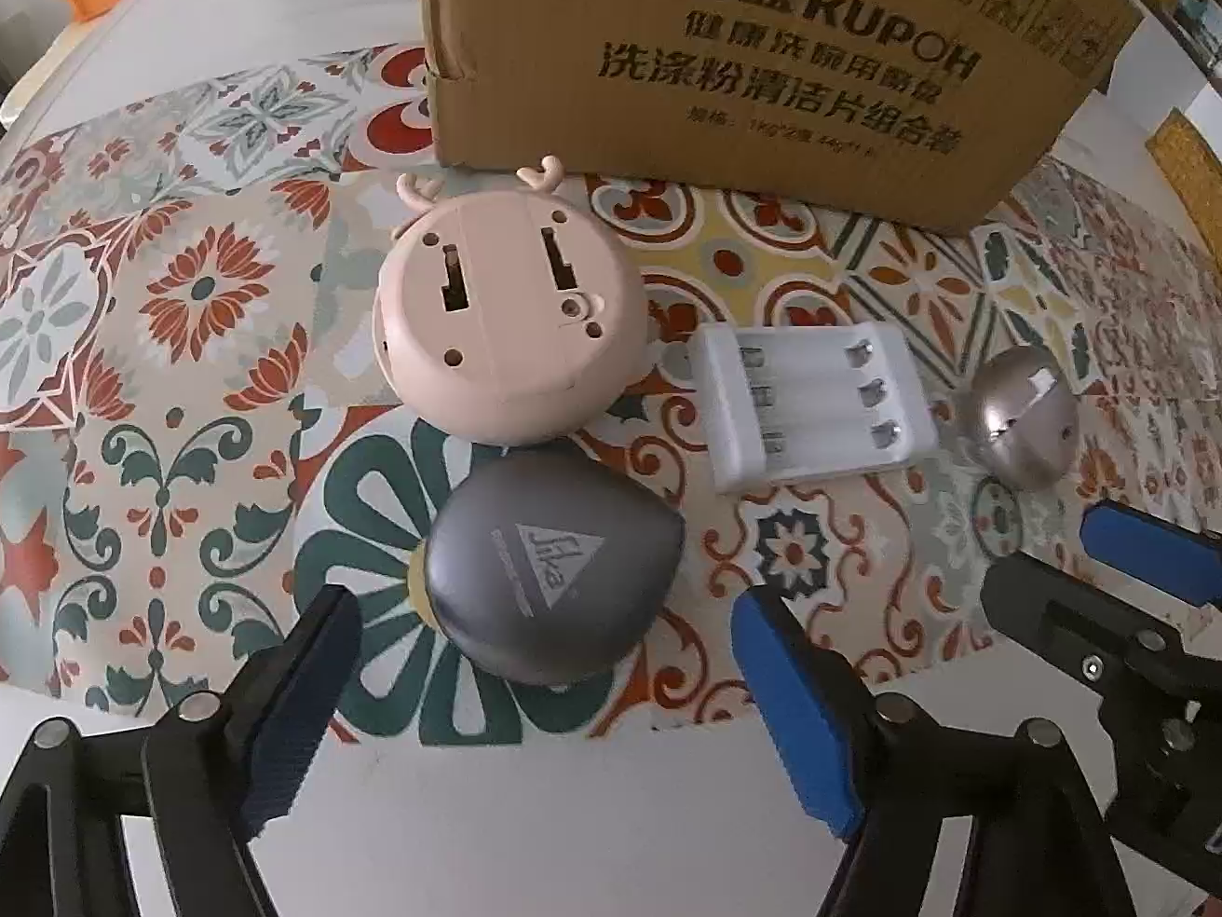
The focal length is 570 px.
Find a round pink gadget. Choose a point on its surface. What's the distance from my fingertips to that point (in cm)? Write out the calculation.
Where the fingertips would meet: at (544, 591), depth ≈ 13.1 cm
Round pink gadget: at (507, 302), depth ≈ 13.3 cm
Ahead = object depth - fingertip depth = 13.3 - 13.1 = 0.2 cm
Right of the fingertips ≈ -0.9 cm
Down from the fingertips ≈ -6.8 cm
Total distance = √(ahead² + right² + down²) = √(0.2² + (-0.9)² + (-6.8)²) = 6.9 cm
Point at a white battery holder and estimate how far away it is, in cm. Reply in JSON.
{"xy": [792, 403], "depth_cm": 15.7}
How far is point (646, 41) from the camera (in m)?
0.131
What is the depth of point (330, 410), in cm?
15.7
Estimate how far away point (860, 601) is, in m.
0.145
